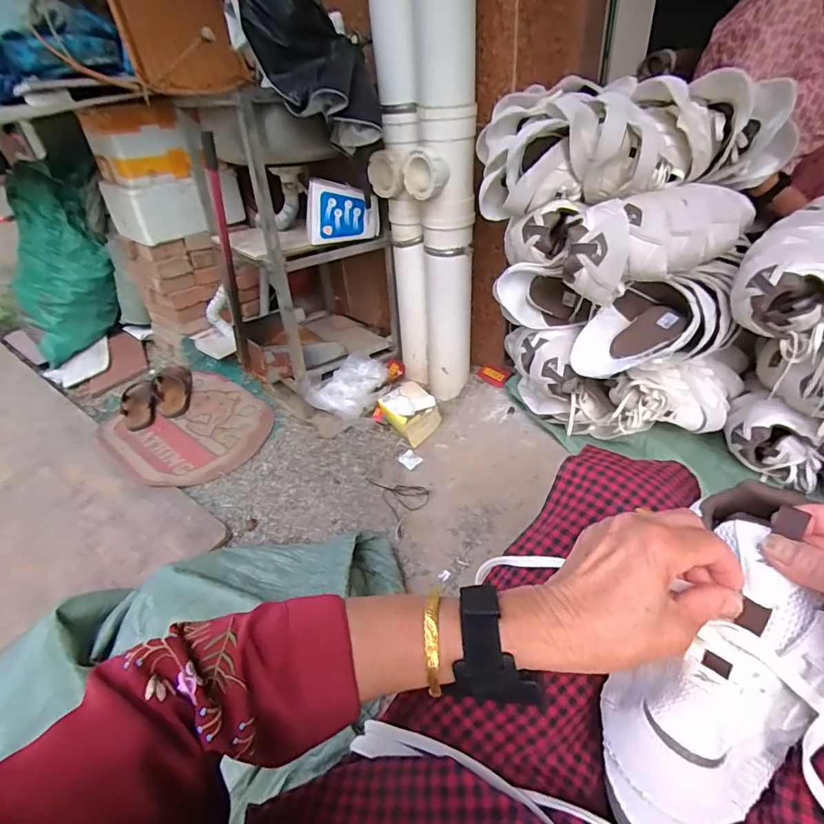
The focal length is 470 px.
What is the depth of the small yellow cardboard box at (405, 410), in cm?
121.8
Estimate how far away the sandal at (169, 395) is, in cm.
149.0
